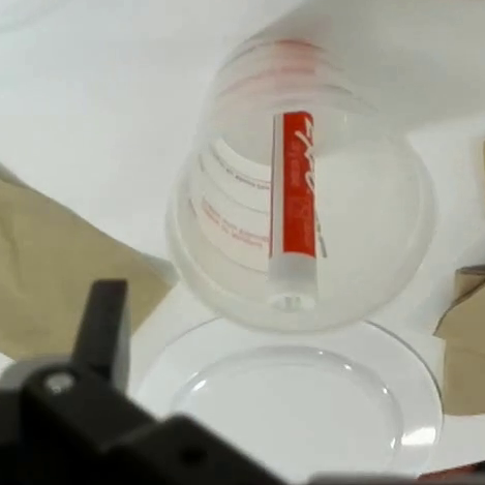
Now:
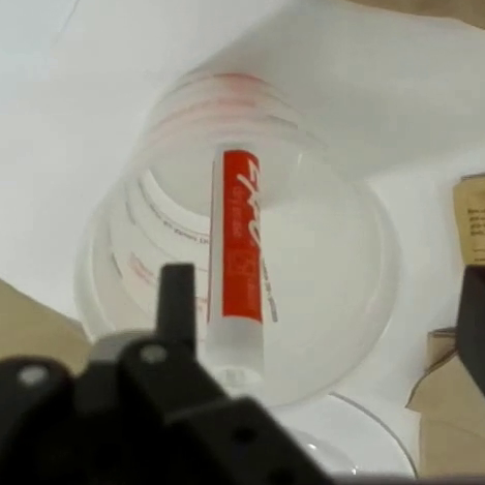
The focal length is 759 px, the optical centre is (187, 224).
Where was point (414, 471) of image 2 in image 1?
[438, 393]
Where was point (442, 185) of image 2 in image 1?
[473, 139]
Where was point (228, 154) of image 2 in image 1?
[287, 114]
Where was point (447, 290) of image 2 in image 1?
[475, 232]
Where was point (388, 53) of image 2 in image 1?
[430, 21]
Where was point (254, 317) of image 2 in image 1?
[309, 253]
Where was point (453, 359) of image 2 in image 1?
[480, 294]
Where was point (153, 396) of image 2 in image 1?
on the gripper
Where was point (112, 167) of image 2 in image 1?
[180, 120]
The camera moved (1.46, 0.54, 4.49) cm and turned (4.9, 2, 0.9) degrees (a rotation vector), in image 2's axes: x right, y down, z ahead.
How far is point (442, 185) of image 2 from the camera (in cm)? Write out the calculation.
Same point in image 1: (473, 139)
Lens distortion: small
With the camera's turn undone = (473, 139) rotated by (-4.9, -2, -0.9) degrees = (441, 201)
Shift in y = 201 - 185 = 16 px
Pixels from centre = 201 - 224 = -23 px
Depth = (focal length * move down - pixels from centre * move ahead) / shift = (759 * 0.54 - (-23) * 4.49) / 16 = (409.86 - (-103.27)) / 16 = 513.13 / 16 = 32.1 cm
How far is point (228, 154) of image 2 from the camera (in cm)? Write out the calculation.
Same point in image 1: (287, 114)
Lens distortion: small
With the camera's turn undone = (287, 114) rotated by (-4.9, -2, -0.9) degrees = (258, 179)
Shift in x = 258 - 228 = 30 px
Pixels from centre = 258 - 187 = 71 px
Depth = (focal length * move right - pixels from centre * move ahead) / shift = (759 * 1.46 - 71 * 4.49) / 30 = (1108.14 - 318.79) / 30 = 789.35 / 30 = 26.3 cm
